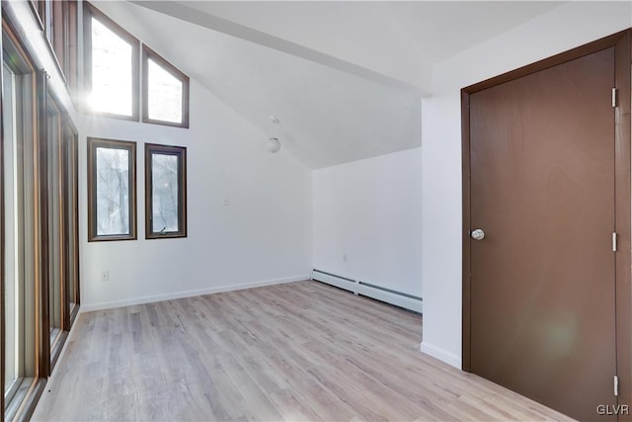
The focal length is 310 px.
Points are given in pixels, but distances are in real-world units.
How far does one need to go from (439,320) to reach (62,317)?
3.15m

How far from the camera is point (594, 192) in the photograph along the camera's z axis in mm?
1635

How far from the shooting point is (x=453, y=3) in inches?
75.9

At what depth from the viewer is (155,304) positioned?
3.78m

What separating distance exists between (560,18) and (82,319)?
4.66 metres

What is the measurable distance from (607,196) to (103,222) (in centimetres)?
453

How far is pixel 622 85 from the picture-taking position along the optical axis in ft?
5.03

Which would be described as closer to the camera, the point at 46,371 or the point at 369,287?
the point at 46,371

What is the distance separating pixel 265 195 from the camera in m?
4.76

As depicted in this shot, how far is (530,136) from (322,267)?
3.65 meters

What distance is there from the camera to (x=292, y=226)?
5043 mm

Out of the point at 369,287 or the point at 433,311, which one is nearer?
the point at 433,311

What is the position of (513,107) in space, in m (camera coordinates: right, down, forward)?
(1.25, -0.66, 1.98)

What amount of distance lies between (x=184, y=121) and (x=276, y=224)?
1.94 m

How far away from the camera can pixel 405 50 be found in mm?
2223

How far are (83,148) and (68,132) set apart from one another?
2.29 ft

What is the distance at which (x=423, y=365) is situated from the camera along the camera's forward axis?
229cm

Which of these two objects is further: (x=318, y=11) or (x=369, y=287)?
(x=369, y=287)

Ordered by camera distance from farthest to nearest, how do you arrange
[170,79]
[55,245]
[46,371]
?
[170,79] → [55,245] → [46,371]

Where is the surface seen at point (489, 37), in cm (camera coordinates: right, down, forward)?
(113, -114, 204)

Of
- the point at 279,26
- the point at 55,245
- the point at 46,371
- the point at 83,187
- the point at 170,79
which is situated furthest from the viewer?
the point at 170,79

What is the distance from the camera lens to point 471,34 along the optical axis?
6.75 ft

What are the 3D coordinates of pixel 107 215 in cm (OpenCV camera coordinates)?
(-249, 6, 372)
